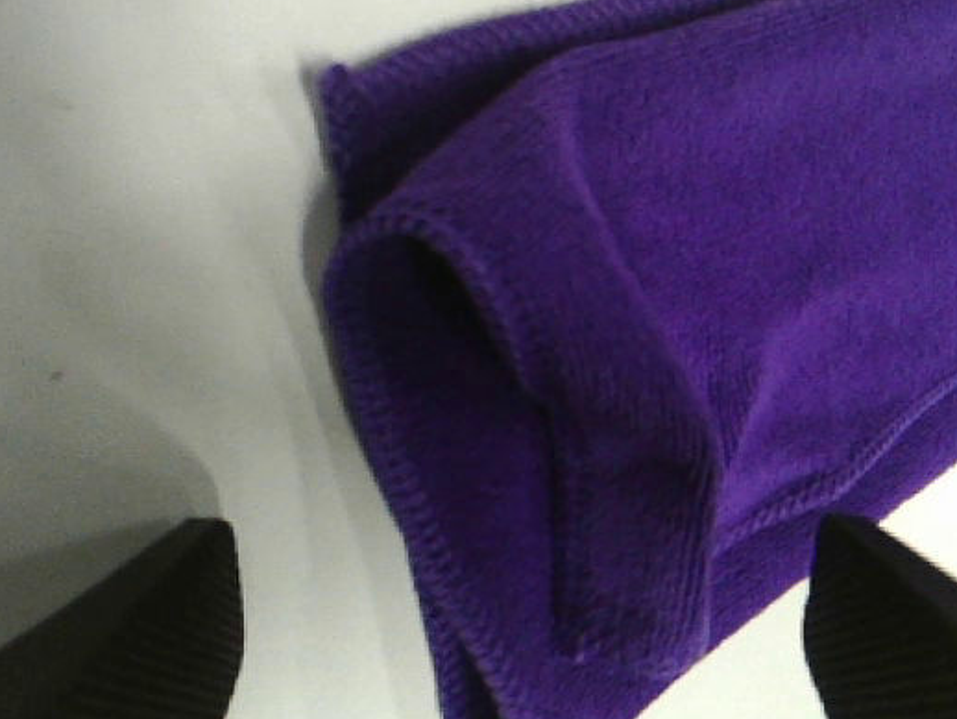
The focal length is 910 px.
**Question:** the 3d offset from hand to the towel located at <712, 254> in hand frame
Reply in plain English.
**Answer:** 3.3 centimeters right, 3.2 centimeters up and 4.9 centimeters forward from the fingertips.

